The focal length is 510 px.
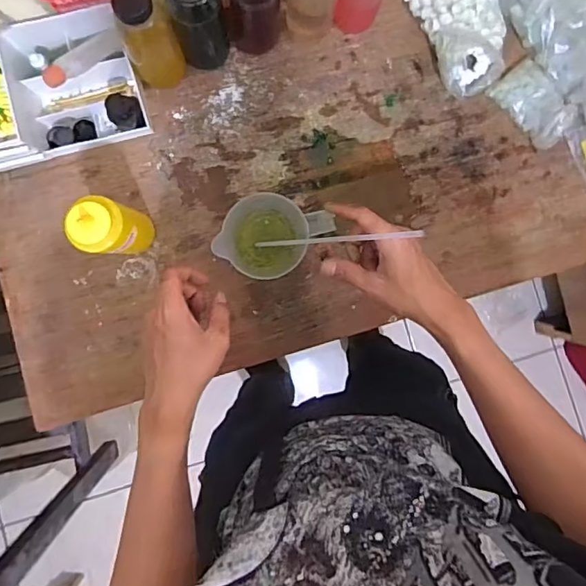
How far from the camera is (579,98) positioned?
2.232ft

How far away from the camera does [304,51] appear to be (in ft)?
2.239

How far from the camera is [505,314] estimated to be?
1.481m

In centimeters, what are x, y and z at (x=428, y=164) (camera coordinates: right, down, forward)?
(19.5, -19.1, 70.6)

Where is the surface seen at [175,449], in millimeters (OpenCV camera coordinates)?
(-103, 131, 476)

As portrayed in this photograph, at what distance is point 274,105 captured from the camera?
686 mm

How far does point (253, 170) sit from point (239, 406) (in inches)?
14.46

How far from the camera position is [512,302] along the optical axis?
1.469 metres

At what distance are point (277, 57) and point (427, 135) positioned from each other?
0.243 metres

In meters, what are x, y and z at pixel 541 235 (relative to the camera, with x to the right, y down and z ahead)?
(0.355, -0.089, 0.711)

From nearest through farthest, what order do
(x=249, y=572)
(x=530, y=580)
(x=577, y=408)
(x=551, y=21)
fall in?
(x=530, y=580)
(x=249, y=572)
(x=551, y=21)
(x=577, y=408)

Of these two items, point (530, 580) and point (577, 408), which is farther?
point (577, 408)

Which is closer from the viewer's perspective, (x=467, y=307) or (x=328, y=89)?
(x=467, y=307)

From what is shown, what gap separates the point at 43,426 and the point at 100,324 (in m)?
0.149

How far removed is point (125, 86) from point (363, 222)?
1.358 ft

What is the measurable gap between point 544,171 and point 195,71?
1.709 ft

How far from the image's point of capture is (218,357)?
504 mm

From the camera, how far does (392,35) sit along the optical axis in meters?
0.686

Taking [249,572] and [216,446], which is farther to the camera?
[216,446]

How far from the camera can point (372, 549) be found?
350 mm

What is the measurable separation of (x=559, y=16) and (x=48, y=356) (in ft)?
2.692

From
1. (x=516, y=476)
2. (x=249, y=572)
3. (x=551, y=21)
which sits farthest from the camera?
(x=551, y=21)

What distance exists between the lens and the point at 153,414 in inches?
19.13
